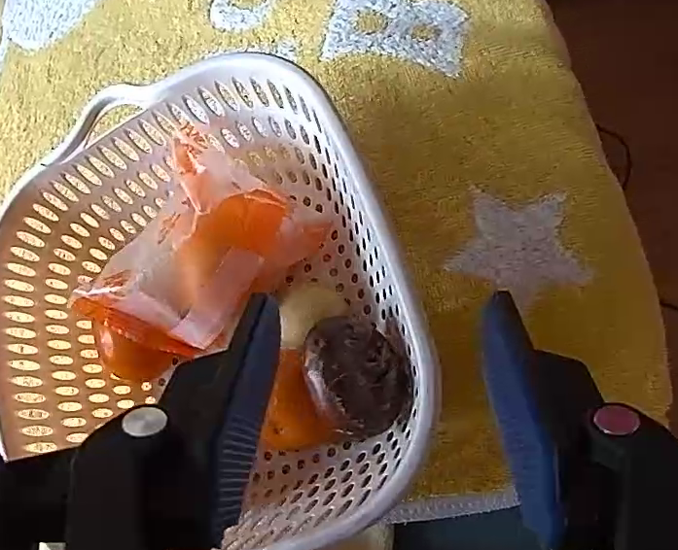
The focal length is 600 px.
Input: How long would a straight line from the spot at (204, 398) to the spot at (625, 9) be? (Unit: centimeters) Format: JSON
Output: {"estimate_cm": 111.9}
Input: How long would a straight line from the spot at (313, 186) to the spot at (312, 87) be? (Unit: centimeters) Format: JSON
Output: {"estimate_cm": 5.9}
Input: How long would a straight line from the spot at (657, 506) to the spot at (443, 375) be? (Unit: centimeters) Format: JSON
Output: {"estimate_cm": 15.8}
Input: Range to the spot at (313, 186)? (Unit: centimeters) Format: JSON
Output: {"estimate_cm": 23.5}
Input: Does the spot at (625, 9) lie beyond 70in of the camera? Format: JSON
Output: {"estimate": false}
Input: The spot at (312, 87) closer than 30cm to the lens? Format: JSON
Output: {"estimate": true}
